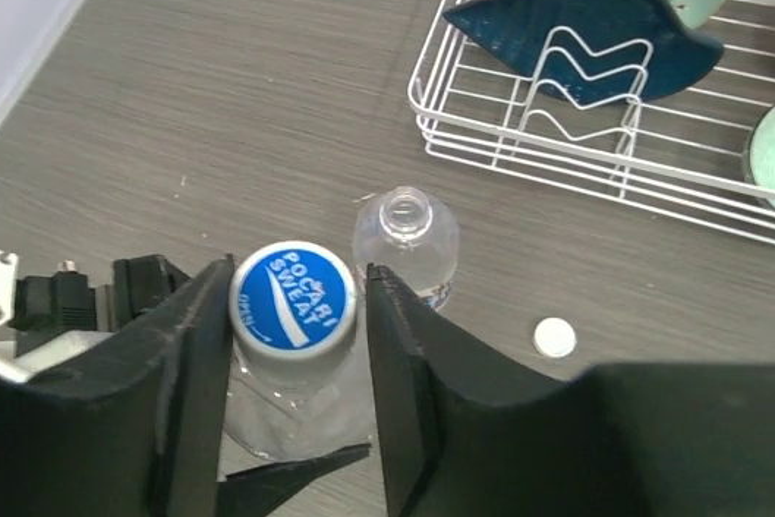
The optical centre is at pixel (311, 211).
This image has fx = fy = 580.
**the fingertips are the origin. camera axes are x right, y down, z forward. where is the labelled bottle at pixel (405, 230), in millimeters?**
58, -7, 188

